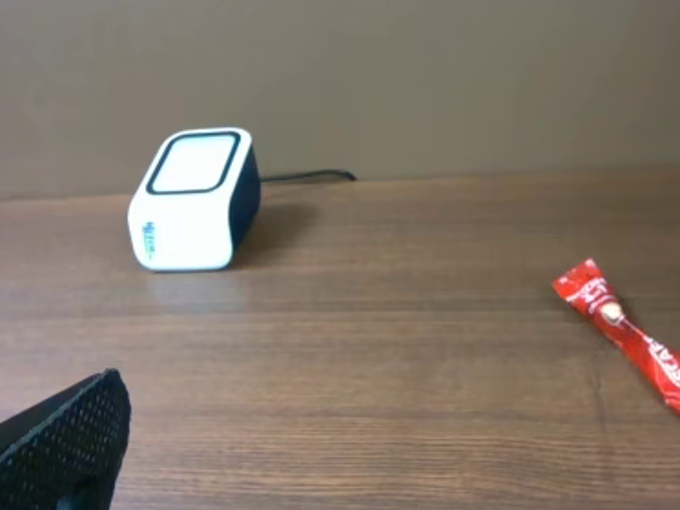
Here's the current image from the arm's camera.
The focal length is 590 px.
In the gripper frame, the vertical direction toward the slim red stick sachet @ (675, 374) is down.
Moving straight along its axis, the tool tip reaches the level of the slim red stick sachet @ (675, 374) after 19.0cm.
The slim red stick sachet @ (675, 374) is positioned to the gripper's right.
